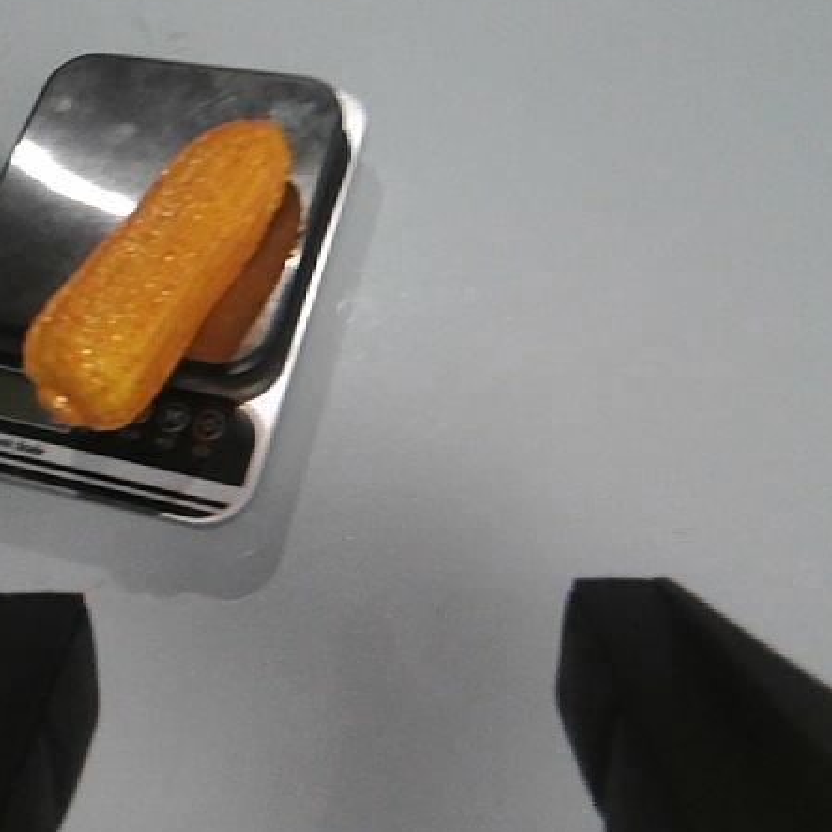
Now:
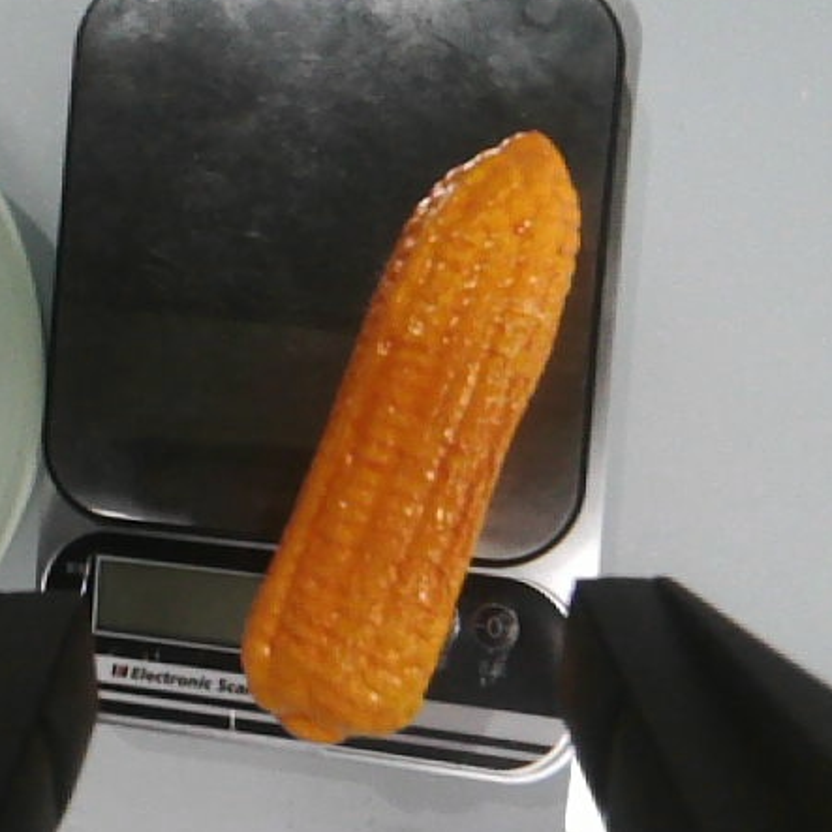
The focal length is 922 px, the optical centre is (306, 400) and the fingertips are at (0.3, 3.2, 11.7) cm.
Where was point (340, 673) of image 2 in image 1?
[76, 339]
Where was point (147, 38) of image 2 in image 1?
[84, 84]
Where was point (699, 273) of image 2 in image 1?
[392, 268]
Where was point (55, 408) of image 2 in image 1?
out of view
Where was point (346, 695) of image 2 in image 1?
[76, 351]
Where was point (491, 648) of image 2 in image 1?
[203, 438]
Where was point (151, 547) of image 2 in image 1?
[0, 357]
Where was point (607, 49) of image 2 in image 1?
[332, 114]
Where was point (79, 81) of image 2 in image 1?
[40, 100]
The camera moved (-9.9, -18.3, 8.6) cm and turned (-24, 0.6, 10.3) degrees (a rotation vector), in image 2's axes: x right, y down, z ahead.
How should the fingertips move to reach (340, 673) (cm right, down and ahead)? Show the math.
Match in image 1: (76, 339)
Lens distortion: small
With the camera's turn undone = (76, 339) rotated by (24, -0.6, -10.3) degrees = (-8, -32)
Parallax in y = -32 − 673 = -705 px
Pixels from centre = -32 − 400 = -432 px
Depth = (focal length × move down − pixels from centre × move ahead) ÷ parallax = (922 × (-18.3) − (-432) × 8.6) ÷ (-705) = (-16872.6 − (-3715.2)) ÷ (-705) = -13157.4 ÷ (-705) = 18.7 cm
Right of the camera = (x − centre x) × depth ÷ focal length = (340 − 306) × 18.7 ÷ 922 = 0.7 cm
Down from the camera = (y − centre y) × depth ÷ focal length = (673 − 400) × 18.7 ÷ 922 = 5.5 cm
From the fingertips = (right, down, depth) − fingertips = (0.7, 5.5, 18.7) − (0.3, 3.2, 11.7) = (0.4, 2.3, 7.0) cm
Between the fingers? no
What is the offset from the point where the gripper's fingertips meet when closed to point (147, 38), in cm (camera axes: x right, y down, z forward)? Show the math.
Match in image 1: (84, 84)
Lens distortion: small
With the camera's turn undone = (84, 84) rotated by (24, -0.6, -10.3) degrees = (-99, -390)
Parallax in y = -390 − 38 = -428 px
Pixels from centre = -390 − 400 = -790 px
Depth = (focal length × move down − pixels from centre × move ahead) ÷ parallax = (922 × (-18.3) − (-790) × 8.6) ÷ (-428) = (-16872.6 − (-6794)) ÷ (-428) = -10078.6 ÷ (-428) = 23.5 cm
Right of the camera = (x − centre x) × depth ÷ focal length = (147 − 306) × 23.5 ÷ 922 = -4.1 cm
Down from the camera = (y − centre y) × depth ÷ focal length = (38 − 400) × 23.5 ÷ 922 = -9.2 cm
From the fingertips = (right, down, depth) − fingertips = (-4.1, -9.2, 23.5) − (0.3, 3.2, 11.7) = (-4.4, -12.4, 11.8) cm
Between the fingers? no
